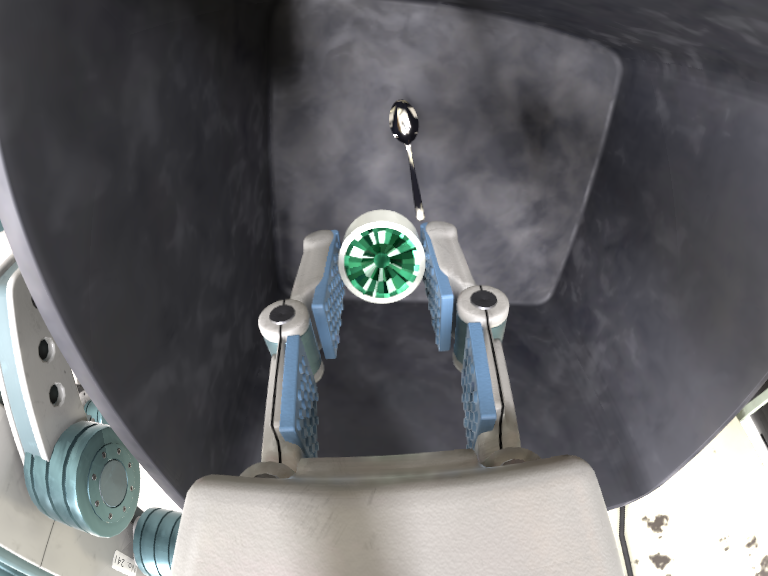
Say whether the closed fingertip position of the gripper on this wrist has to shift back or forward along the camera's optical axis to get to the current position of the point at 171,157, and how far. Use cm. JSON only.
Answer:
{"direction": "forward", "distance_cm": 4.0}

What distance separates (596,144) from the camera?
0.364m

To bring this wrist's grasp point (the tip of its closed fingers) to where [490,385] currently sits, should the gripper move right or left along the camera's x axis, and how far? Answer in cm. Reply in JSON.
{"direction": "right", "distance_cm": 2.5}

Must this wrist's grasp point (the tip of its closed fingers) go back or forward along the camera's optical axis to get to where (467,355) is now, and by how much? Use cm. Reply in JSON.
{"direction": "back", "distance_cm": 4.1}

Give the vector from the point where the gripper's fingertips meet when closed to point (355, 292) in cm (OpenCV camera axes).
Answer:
(-1.0, 0.7, 0.3)

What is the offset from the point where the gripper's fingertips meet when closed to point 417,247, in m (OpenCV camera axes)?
(0.012, -0.009, -0.004)

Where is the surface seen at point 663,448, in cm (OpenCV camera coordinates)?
(27.0, 15.5, 26.9)

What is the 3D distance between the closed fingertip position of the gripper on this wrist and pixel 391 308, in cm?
33.7

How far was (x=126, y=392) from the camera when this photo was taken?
149mm

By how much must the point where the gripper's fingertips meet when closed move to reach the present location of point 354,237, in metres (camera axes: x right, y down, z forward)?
(-0.010, -0.013, -0.005)

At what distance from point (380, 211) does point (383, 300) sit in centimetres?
3.4

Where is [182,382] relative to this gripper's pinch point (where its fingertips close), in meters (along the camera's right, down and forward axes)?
(-0.129, 0.066, 0.076)

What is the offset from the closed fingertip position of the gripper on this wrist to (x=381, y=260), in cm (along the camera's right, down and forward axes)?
(0.0, -0.5, 0.2)

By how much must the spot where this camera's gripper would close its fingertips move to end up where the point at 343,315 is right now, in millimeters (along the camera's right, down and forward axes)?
(-49, 39, 318)

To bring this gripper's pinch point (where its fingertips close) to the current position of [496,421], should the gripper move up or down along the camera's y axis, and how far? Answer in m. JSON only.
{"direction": "down", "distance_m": 0.035}

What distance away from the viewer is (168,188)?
17.9cm

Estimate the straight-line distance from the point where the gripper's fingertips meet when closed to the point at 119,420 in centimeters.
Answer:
14.6

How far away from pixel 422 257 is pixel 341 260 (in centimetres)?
2.9

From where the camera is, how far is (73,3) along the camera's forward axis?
0.073m

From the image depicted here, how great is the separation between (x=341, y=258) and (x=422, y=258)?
0.029m
